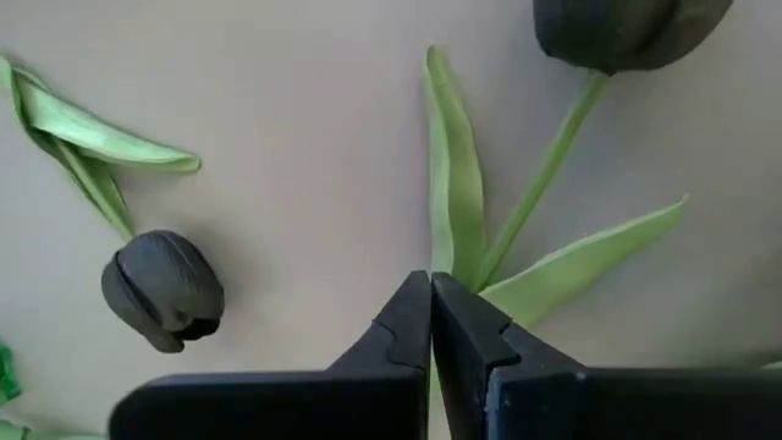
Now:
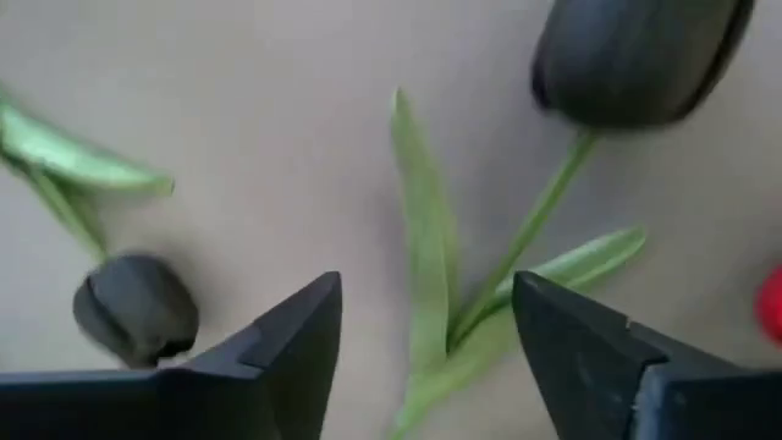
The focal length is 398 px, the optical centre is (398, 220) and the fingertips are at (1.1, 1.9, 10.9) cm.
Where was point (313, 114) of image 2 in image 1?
[341, 80]
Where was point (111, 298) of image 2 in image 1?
[138, 272]
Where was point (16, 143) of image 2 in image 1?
[47, 123]
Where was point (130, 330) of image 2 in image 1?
[156, 306]
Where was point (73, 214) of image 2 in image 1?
[101, 194]
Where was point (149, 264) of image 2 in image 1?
[175, 239]
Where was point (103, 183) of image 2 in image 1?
[130, 162]
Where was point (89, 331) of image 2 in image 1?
[117, 307]
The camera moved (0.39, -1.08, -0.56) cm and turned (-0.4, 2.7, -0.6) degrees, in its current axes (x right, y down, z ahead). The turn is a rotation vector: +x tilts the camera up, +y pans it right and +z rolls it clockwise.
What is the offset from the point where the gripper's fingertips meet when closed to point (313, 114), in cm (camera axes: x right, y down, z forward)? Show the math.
Same point in image 1: (341, 80)
Lens distortion: small
Corrected for the turn = (341, 80) rotated by (0.4, -2.7, 0.6) degrees = (323, 75)
Disparity in y = 75 - 114 = -39 px
Pixels from centre = 75 - 220 = -145 px
Depth = (focal length * move down - pixels from centre * move ahead) / disparity = (398 * (-1.08) - (-145) * (-0.56)) / (-39) = (-429.84 - 81.2) / (-39) = -511.04 / (-39) = 13.1 cm
Right of the camera = (x - centre x) * depth / focal length = (313 - 398) * 13.1 / 398 = -2.8 cm
Down from the camera = (y - centre y) * depth / focal length = (114 - 220) * 13.1 / 398 = -3.5 cm
Offset = (right, down, depth) - fingertips = (-2.8, -3.5, 13.1) - (1.1, 1.9, 10.9) = (-3.9, -5.4, 2.2) cm
Would closing now pinch that exact spot? no
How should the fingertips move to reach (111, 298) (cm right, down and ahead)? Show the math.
Same point in image 1: (138, 272)
Lens distortion: small
Corrected for the turn = (138, 272) rotated by (0.4, -2.7, 0.6) degrees = (110, 268)
Disparity in y = 268 - 298 = -30 px
Pixels from centre = 268 - 220 = 48 px
Depth = (focal length * move down - pixels from centre * move ahead) / disparity = (398 * (-1.08) - 48 * (-0.56)) / (-30) = (-429.84 - (-26.88)) / (-30) = -402.96 / (-30) = 13.4 cm
Right of the camera ~ -9.8 cm
Down from the camera ~ 2.7 cm
Offset = (right, down, depth) - fingertips = (-9.8, 2.7, 13.4) - (1.1, 1.9, 10.9) = (-10.9, 0.8, 2.5) cm
Would closing now pinch that exact spot? no
